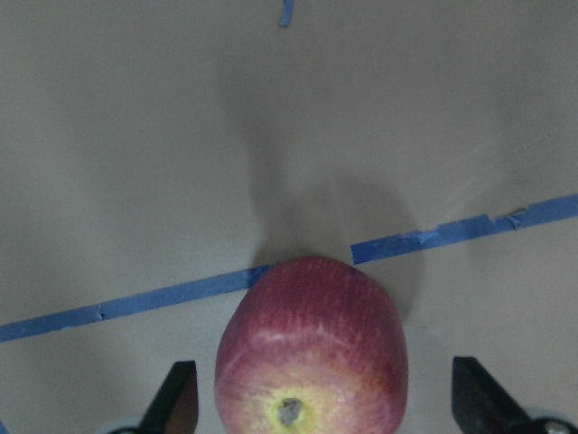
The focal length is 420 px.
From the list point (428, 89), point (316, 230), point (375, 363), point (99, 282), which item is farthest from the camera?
point (99, 282)

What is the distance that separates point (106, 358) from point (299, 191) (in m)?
0.14

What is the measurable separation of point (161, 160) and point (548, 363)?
0.20 m

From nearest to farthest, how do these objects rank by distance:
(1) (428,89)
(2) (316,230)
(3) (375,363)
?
(3) (375,363)
(1) (428,89)
(2) (316,230)

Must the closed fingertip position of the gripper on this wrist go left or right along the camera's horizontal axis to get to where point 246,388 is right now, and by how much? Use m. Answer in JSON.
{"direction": "left", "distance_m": 0.027}

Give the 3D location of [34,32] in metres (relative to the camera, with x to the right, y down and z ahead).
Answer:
(-0.106, -0.076, 0.172)

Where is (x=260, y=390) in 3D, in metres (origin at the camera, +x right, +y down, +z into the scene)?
(-0.010, 0.059, 0.143)

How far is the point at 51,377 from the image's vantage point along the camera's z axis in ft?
0.77

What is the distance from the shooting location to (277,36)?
0.16m

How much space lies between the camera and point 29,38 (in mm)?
173

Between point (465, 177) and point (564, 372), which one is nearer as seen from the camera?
point (465, 177)

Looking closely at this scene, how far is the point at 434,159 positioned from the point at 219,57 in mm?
96

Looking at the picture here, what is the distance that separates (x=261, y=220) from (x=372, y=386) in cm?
8.4

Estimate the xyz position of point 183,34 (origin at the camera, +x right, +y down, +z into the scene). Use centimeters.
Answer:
(-4.2, -7.2, 16.6)

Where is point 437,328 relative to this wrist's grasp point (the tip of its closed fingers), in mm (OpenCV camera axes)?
(57, -5, 37)

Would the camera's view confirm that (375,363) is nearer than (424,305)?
Yes

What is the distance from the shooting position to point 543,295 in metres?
0.18

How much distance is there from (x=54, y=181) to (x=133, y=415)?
5.39 inches

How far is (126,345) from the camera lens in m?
0.22

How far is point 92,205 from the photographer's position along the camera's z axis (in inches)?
7.71

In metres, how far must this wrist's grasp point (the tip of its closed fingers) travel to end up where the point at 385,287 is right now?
0.05

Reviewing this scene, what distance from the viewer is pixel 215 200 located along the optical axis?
0.617 feet

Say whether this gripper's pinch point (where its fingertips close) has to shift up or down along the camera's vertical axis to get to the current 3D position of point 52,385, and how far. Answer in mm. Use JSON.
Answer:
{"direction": "down", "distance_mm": 38}

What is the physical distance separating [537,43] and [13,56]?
0.21 m

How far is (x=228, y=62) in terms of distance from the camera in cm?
16.8

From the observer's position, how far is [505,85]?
15.9 centimetres
